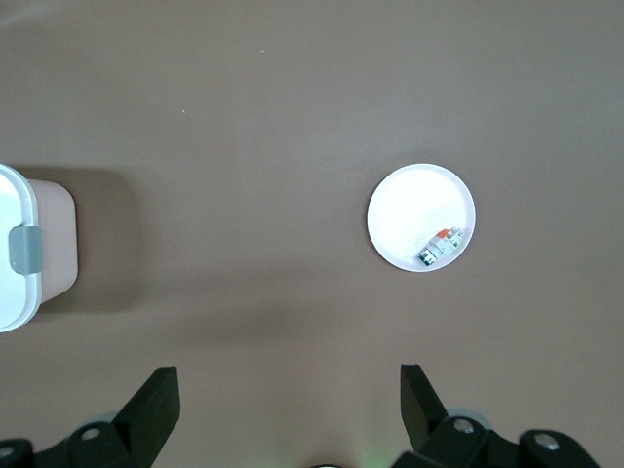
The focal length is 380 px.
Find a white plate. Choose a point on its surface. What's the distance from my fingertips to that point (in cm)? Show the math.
Where the fingertips would meet: pixel (289, 372), depth ≈ 16.4 cm
White plate: pixel (421, 200), depth ≈ 65.3 cm
Ahead = object depth − fingertip depth = 65.3 − 16.4 = 48.9 cm
Right of the fingertips ≈ 19.7 cm
Down from the fingertips ≈ -12.1 cm
Distance = √(ahead² + right² + down²) = √(48.9² + 19.7² + (-12.1)²) = 54.1 cm
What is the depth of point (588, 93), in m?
0.64
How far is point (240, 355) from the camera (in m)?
0.69
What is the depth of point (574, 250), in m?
0.67
